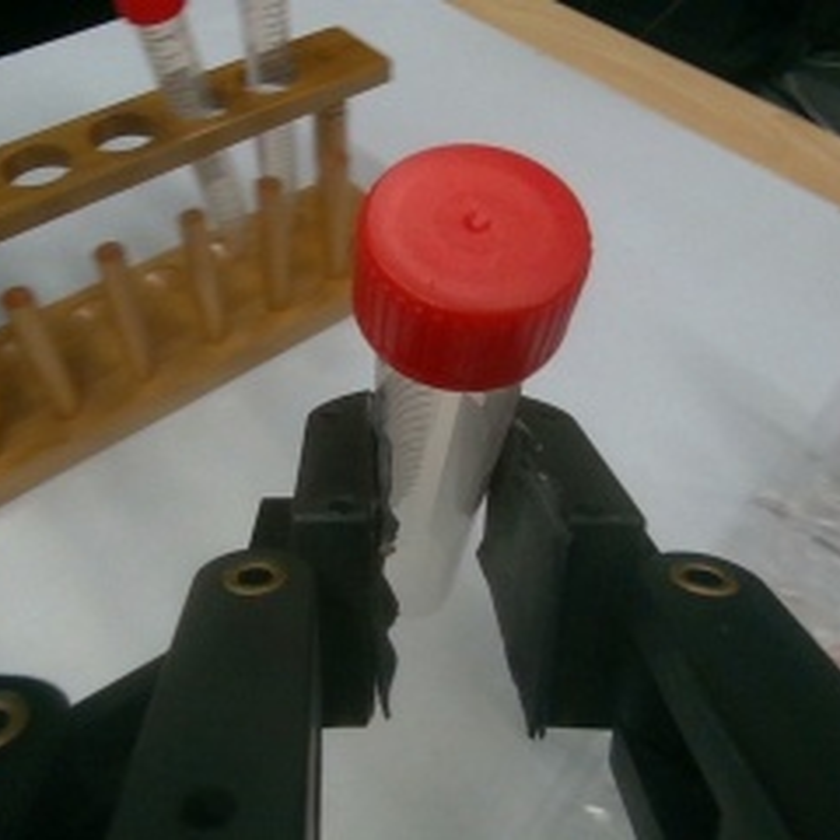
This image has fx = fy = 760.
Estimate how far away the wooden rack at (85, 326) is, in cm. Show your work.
Actual size ≈ 10.4 cm
Endpoints: (17, 142), (125, 434)
Size in the image = √((125 − 17)² + (434 − 142)²) = 311 px
Distance = focal length × actual size ÷ size in the image = 760 × 10.4 ÷ 311 = 25.4 cm
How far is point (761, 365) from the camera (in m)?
0.310
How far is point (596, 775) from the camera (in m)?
0.214
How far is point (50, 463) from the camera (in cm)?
26.6
